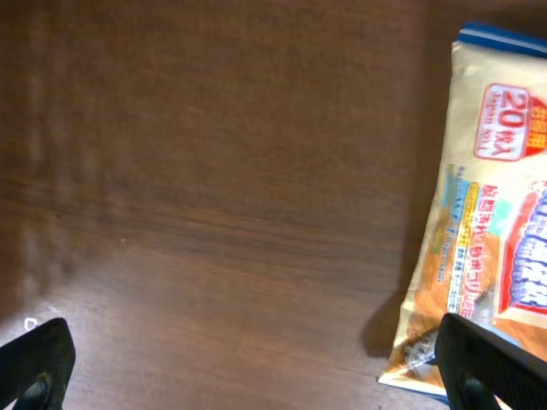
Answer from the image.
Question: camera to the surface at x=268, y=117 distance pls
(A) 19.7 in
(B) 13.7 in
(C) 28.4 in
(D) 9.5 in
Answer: D

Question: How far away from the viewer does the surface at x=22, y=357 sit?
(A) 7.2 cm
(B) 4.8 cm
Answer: A

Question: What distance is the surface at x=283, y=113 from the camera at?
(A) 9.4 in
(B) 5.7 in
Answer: A

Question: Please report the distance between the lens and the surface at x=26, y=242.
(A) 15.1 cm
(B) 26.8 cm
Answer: B

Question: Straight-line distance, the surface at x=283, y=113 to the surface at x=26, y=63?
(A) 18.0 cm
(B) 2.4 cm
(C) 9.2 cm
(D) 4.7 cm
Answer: A

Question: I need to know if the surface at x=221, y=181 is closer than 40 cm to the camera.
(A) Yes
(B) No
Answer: A

